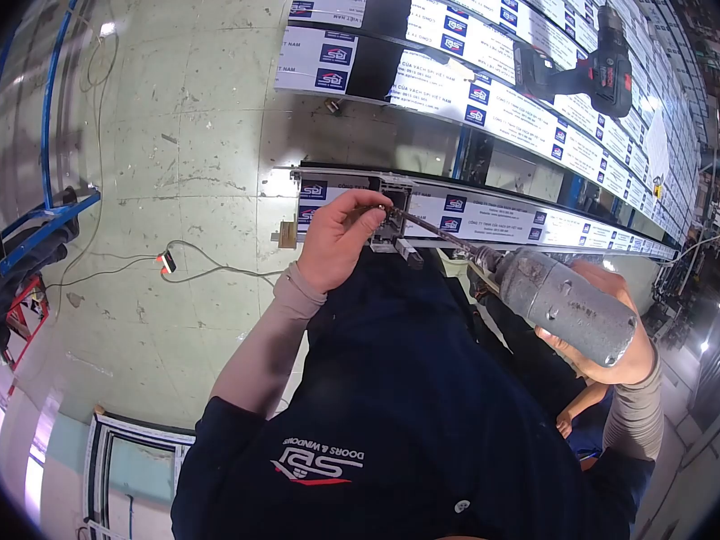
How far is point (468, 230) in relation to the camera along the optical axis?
0.495 m

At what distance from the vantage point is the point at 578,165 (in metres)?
0.479

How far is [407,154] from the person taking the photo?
3.993ft

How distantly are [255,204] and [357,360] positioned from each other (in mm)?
1089

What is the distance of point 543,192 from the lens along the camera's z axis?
4.946 ft

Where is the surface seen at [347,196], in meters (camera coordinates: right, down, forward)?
(-0.014, -0.081, 0.296)

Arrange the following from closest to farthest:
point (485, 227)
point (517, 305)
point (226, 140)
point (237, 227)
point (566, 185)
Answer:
point (517, 305) → point (485, 227) → point (566, 185) → point (226, 140) → point (237, 227)

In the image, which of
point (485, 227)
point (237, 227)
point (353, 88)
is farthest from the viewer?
point (237, 227)

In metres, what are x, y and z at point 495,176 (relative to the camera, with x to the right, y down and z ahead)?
(0.776, -0.538, 1.387)

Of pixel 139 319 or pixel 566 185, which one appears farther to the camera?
pixel 139 319

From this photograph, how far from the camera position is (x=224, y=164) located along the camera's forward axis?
105.4 cm

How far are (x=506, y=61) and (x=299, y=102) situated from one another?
2.949 ft

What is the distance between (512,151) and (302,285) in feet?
5.163

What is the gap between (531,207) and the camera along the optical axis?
0.506m

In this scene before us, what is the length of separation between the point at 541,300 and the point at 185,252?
1.455 metres

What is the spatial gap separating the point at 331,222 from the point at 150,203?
48.96 inches

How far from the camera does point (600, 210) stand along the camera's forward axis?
0.739 meters

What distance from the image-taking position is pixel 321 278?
305 millimetres

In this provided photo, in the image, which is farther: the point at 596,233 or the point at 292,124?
the point at 292,124

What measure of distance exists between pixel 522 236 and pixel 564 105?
327mm

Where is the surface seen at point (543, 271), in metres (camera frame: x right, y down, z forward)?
(0.126, 0.002, 0.159)

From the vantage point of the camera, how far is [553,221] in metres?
0.541

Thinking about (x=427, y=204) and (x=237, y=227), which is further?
(x=237, y=227)
